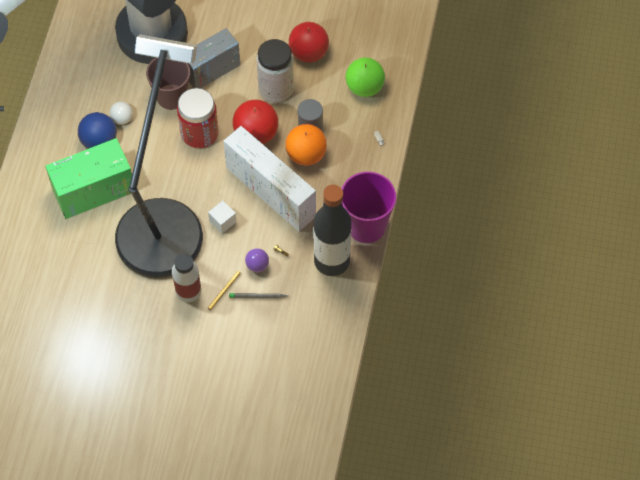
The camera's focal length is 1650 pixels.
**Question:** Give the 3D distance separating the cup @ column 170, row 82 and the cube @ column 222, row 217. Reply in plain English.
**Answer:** My estimate is 0.30 meters.

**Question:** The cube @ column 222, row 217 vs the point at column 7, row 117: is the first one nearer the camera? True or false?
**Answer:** true

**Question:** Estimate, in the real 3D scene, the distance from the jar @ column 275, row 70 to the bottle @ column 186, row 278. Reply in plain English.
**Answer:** Best guess: 0.40 meters.

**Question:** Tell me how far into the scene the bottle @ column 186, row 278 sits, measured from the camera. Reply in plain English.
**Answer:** I'd estimate 2.62 meters.

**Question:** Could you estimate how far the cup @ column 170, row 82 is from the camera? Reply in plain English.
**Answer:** Estimated at 2.88 meters.

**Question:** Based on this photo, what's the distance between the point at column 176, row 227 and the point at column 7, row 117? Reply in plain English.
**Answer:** Roughly 1.10 meters.

